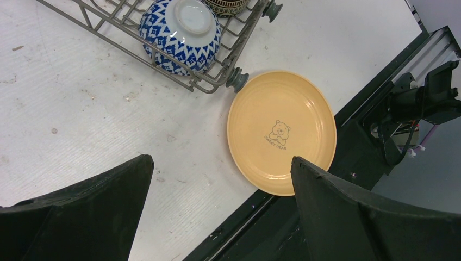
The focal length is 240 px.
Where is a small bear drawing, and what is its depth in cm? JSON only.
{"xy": [279, 134], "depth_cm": 39.4}
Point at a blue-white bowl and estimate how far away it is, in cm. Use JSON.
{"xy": [178, 24], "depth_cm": 28.8}
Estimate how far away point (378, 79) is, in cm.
49.9
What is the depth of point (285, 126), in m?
0.40
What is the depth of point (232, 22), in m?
0.39
